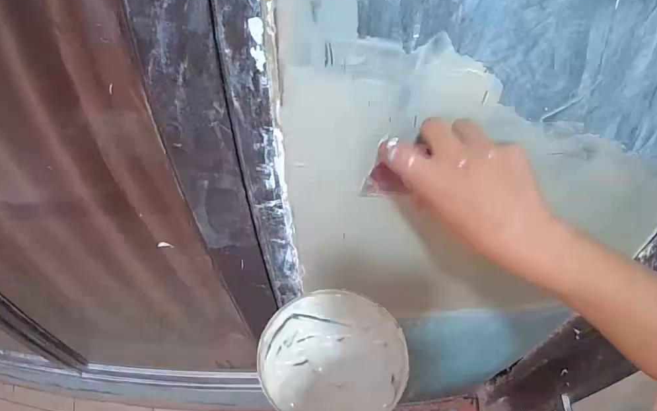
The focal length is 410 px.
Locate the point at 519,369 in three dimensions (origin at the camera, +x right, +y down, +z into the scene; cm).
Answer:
(56.8, 50.1, 106.1)

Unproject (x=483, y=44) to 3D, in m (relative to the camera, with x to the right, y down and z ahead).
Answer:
(0.116, -0.125, 0.278)

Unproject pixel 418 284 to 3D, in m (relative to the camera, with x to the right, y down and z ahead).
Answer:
(0.141, 0.125, 0.621)

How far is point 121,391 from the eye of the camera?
3.828 feet

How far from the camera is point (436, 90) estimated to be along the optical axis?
0.314 metres

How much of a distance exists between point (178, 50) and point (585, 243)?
345 mm

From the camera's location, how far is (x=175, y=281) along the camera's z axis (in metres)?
1.085

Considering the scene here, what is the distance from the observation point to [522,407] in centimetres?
112.2

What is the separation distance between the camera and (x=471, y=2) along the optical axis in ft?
0.820

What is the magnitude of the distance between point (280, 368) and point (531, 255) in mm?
266

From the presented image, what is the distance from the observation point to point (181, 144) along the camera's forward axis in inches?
14.37

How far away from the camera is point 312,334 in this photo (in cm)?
40.8

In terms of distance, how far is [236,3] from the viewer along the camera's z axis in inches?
9.97

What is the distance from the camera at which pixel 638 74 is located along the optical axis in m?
0.283

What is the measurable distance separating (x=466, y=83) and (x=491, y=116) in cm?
4.5
